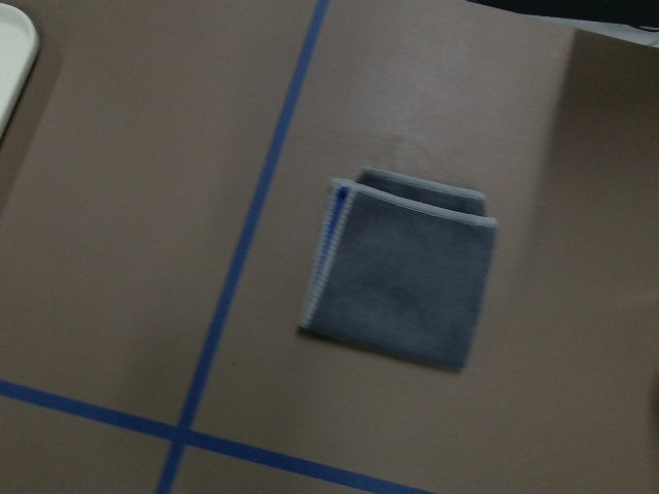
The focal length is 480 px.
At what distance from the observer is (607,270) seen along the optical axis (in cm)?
37.7

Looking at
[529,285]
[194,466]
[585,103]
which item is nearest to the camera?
[194,466]

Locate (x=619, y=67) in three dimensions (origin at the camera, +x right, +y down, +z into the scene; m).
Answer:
(0.247, -0.153, 0.406)

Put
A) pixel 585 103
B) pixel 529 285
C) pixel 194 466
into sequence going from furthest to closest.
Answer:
1. pixel 585 103
2. pixel 529 285
3. pixel 194 466

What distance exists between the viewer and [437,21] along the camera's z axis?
40.9 cm

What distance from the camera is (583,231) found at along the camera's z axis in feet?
1.255

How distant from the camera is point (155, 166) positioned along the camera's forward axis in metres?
0.384

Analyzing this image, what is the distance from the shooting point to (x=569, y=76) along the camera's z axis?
40.4cm

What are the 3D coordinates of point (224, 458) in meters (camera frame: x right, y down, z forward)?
(-0.078, 0.157, 0.350)

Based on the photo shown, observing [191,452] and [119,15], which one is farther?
[119,15]

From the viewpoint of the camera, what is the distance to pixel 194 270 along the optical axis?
0.370 meters

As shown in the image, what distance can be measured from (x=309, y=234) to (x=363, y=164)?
0.240 feet

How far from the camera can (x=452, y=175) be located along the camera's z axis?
38.7 cm

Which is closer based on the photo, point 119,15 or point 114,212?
point 114,212

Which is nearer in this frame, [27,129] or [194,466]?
[194,466]

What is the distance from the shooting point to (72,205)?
14.90 inches

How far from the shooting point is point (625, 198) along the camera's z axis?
1.271ft

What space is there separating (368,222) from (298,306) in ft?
0.278

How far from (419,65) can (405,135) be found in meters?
0.064

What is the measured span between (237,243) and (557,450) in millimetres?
288

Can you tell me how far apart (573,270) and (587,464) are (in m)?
0.146

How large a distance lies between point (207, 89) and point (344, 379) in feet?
0.852

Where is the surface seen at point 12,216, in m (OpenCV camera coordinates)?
(-0.252, -0.023, 0.376)
